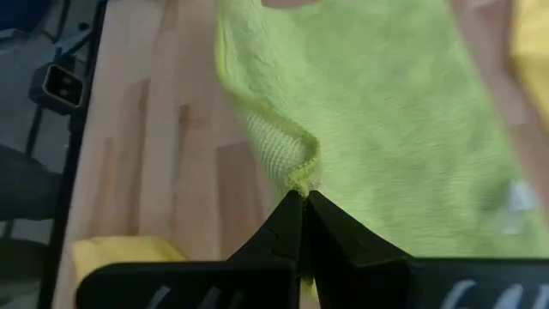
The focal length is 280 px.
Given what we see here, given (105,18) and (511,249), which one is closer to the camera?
(511,249)

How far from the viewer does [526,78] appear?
22.1cm

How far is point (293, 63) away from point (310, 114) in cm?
5.7

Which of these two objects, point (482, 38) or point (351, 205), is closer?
point (351, 205)

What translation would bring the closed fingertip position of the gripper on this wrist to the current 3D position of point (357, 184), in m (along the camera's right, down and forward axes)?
(0.052, 0.004, 0.111)

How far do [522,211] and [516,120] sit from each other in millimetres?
73

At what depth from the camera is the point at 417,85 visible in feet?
0.78

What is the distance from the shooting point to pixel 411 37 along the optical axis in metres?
0.26

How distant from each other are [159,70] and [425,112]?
308 mm

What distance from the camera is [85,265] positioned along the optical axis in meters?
0.27

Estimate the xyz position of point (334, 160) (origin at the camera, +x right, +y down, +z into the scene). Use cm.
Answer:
(4.7, 0.4, 22.9)

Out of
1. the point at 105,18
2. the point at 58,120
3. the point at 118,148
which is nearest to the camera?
the point at 118,148

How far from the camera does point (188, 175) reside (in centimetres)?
28.7

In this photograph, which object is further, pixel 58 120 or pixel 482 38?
pixel 58 120

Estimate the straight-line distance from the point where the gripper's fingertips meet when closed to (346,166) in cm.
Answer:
12.6

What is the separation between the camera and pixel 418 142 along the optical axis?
0.727ft

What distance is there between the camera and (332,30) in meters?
0.28

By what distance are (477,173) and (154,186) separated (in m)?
0.29

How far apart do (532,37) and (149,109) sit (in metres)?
0.38

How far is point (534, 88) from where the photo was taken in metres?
0.21

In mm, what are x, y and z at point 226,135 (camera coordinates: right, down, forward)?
(-53, -22, 289)

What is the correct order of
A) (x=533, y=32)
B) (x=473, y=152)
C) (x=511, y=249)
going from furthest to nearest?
1. (x=533, y=32)
2. (x=473, y=152)
3. (x=511, y=249)

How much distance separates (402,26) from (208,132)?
0.22 m

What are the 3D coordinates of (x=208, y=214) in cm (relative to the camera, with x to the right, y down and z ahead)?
(-6.6, 5.5, 26.6)

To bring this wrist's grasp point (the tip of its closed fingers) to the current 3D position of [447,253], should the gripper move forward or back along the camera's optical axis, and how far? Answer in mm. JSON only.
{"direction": "forward", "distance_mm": 79}

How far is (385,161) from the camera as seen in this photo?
223mm

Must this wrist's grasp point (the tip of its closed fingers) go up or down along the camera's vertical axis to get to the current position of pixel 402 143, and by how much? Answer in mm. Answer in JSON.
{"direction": "up", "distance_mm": 28}
